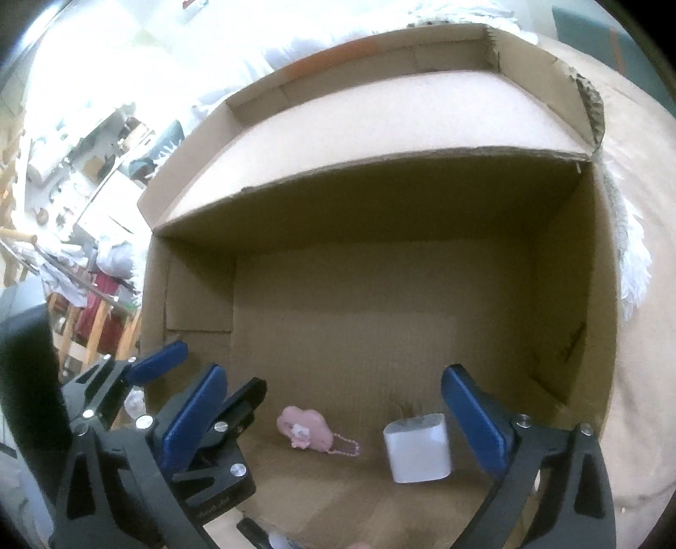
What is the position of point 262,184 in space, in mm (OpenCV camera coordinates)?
(-35, -51, 112)

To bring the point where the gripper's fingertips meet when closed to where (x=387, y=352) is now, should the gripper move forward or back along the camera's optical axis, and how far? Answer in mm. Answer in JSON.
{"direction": "forward", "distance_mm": 51}

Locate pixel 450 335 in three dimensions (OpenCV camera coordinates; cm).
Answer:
(7.6, 2.8, 16.1)

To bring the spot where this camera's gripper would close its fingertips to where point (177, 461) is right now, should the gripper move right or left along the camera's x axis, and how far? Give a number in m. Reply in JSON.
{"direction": "left", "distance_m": 0.052}

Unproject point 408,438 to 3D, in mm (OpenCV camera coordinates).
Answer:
(46, 93, 144)

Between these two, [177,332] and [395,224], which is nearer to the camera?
[395,224]

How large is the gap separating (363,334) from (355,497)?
11.8cm

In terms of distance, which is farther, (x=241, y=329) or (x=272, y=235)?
(x=241, y=329)

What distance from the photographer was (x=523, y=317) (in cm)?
13.8

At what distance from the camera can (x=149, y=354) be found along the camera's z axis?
6.05 inches

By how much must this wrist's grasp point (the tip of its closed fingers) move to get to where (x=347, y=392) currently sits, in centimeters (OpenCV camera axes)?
(0.7, 4.0, 6.1)

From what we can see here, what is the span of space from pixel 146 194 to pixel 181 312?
0.110 meters

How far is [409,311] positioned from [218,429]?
14.0 cm

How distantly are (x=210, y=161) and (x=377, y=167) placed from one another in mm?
201

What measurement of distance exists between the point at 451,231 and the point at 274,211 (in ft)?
0.356

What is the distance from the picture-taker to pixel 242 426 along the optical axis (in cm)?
11.5

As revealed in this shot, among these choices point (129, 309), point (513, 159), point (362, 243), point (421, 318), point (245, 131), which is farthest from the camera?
point (129, 309)

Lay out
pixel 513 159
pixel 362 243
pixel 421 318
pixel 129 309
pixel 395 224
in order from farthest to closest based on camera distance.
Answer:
pixel 129 309
pixel 362 243
pixel 421 318
pixel 395 224
pixel 513 159

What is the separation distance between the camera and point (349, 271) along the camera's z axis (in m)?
0.201

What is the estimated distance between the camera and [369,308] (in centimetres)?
19.0

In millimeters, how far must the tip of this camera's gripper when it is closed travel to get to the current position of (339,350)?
69

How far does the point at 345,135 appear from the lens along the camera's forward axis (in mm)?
109

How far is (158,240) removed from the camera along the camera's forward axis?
0.580 feet

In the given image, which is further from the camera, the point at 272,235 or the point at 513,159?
the point at 272,235

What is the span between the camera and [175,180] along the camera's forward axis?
18.9 centimetres

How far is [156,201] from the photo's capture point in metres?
0.175

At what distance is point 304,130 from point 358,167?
7.5 centimetres
